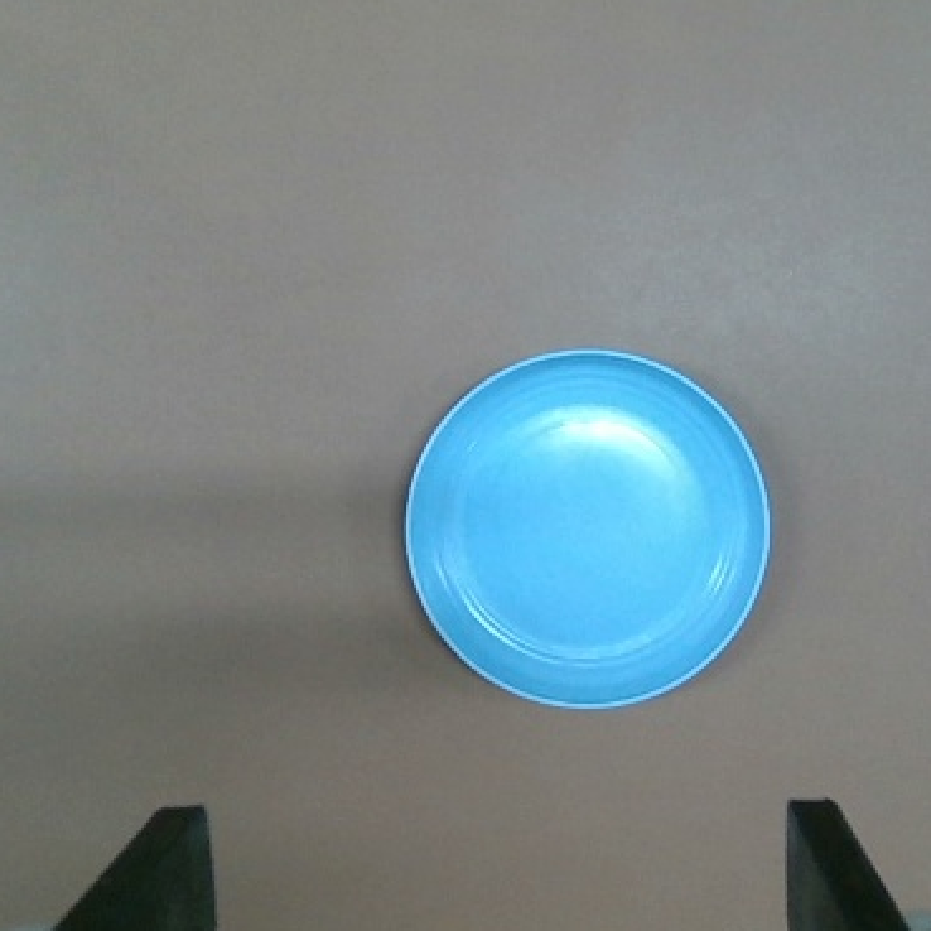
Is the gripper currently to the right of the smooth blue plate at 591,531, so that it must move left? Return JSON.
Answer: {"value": false}
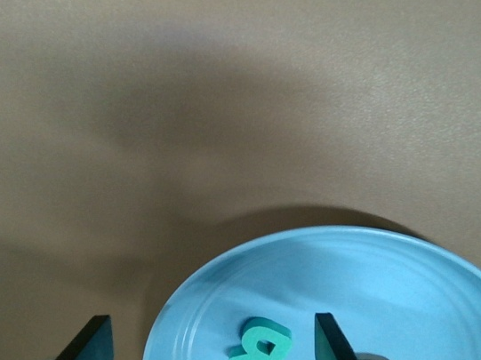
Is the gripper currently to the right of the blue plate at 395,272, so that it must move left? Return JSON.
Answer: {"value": false}
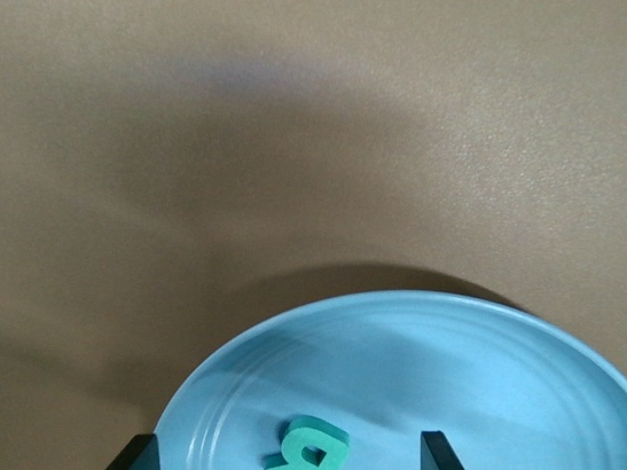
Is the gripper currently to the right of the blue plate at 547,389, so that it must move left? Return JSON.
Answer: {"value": false}
